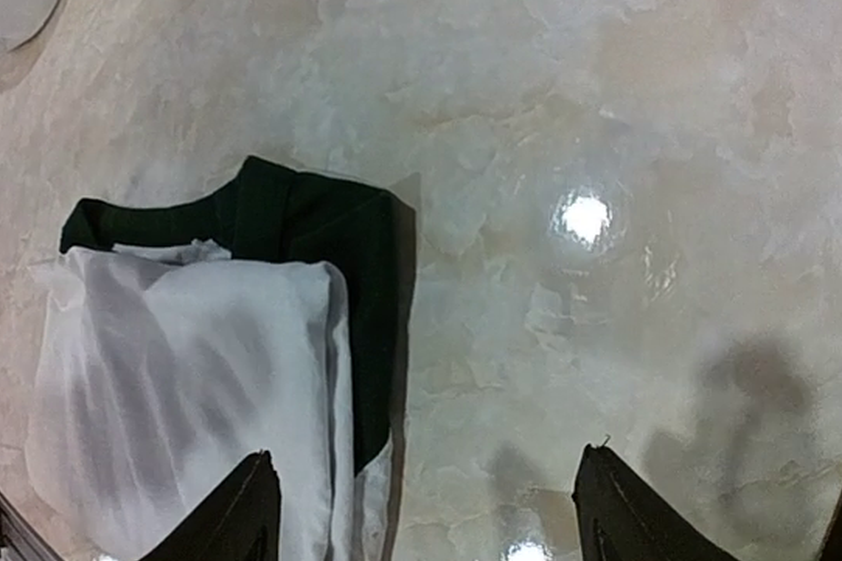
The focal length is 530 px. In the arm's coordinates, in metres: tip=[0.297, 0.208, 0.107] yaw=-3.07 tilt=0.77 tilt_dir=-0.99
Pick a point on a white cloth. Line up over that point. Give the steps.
White cloth: at (187, 369)
Where the gripper would land: (544, 404)
Offset right in the picture ≈ -0.155 m
Offset up in the picture ≈ 0.009 m
Picture right, in the arm's axes = (cos(yaw), sin(yaw)) = (cos(-3.07), sin(-3.07)) = (-0.997, -0.072)
Picture up, in the arm's axes = (-sin(yaw), cos(yaw)) = (0.072, -0.997)
Move = offset right × picture right + offset up × picture up = -0.155 × (-0.997, -0.072) + 0.009 × (0.072, -0.997) = (0.155, 0.002) m
Target = tip + move = (0.297, 0.208) + (0.155, 0.002) = (0.452, 0.210) m
Length of the move = √(0.155² + 0.002²) = 0.155 m
Lined up before the move (within 0.02 m)? 0.155 ≥ 0.02, so no
